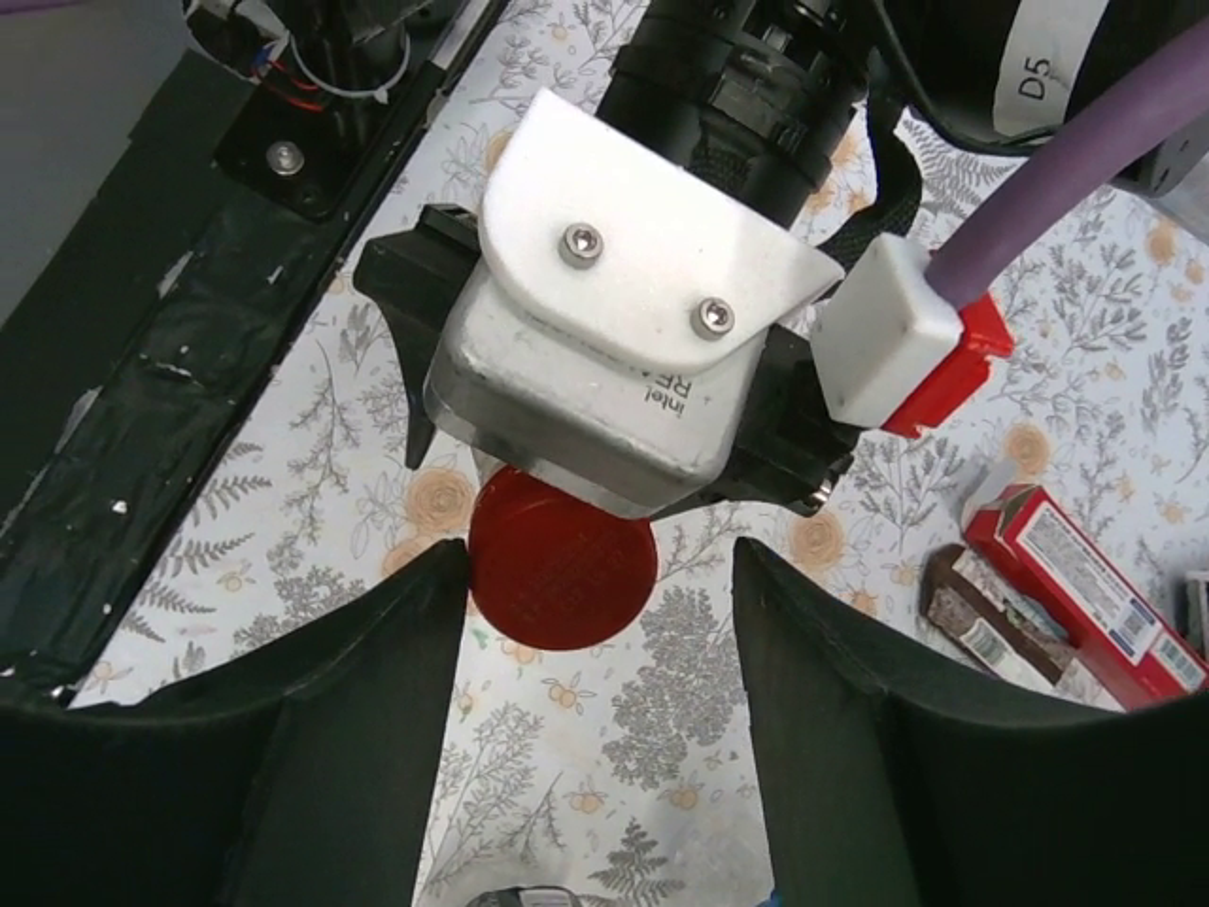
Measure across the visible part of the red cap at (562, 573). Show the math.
Real size ≈ 3.8 cm
Endpoints: (469, 537), (644, 605)
Size in the image = sqrt((644 - 469)^2 + (605 - 537)^2) = 188 px
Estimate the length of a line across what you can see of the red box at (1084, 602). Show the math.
Real size ≈ 5.1 cm
Endpoints: (1062, 624), (1118, 571)
Size in the image = sqrt((1118 - 1062)^2 + (624 - 571)^2) = 77 px
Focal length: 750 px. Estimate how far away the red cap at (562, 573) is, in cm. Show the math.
Depth = focal length * real size / size in the image = 750 * 3.8 / 188 = 15.2 cm
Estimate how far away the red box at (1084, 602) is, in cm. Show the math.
Depth = focal length * real size / size in the image = 750 * 5.1 / 77 = 49.7 cm
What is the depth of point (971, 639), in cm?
48.0
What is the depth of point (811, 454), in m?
0.106
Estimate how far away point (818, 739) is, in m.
0.089
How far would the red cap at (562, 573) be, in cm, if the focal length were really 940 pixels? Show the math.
Depth = focal length * real size / size in the image = 940 * 3.8 / 188 = 19.0 cm
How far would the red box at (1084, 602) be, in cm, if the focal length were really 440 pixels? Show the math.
Depth = focal length * real size / size in the image = 440 * 5.1 / 77 = 29.1 cm
